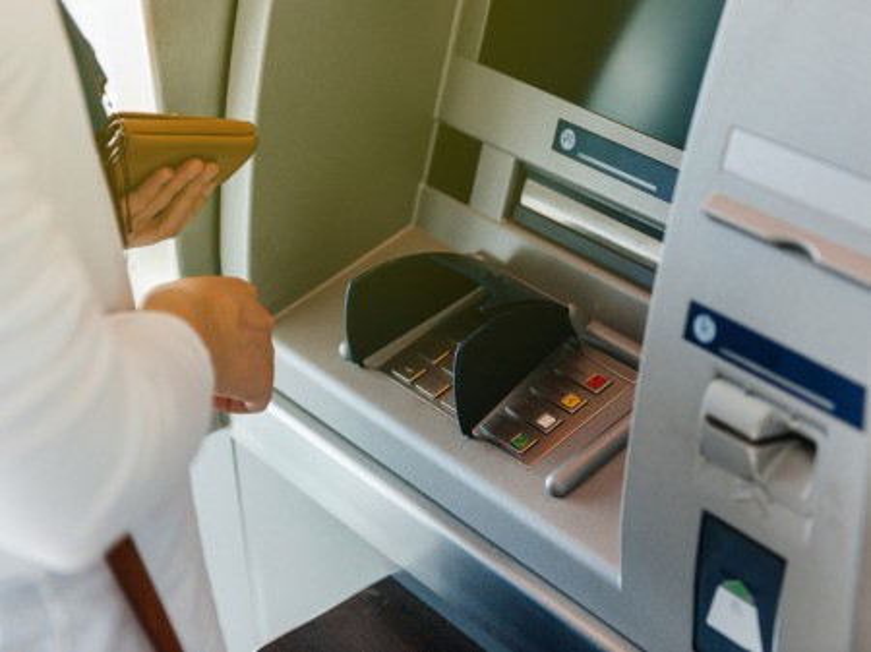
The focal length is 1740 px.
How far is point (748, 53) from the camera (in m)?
0.930
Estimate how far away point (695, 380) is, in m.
1.012
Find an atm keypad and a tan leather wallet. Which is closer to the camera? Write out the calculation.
Atm keypad: at (529, 403), depth ≈ 129.7 cm
Tan leather wallet: at (171, 146), depth ≈ 115.3 cm
Comparison: 115.3 < 129.7
Closer: tan leather wallet
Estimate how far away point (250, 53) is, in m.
1.287
